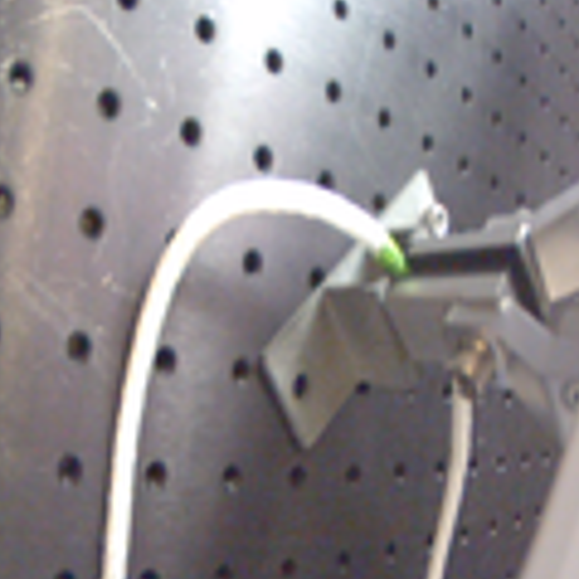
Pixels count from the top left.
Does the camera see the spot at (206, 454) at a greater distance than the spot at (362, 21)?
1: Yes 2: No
2
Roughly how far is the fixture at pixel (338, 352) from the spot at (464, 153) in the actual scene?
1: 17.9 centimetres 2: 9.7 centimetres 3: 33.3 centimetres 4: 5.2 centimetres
2
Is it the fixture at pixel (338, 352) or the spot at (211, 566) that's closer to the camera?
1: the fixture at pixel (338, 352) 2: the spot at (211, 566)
2
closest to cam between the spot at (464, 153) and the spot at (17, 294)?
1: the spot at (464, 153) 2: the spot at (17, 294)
2
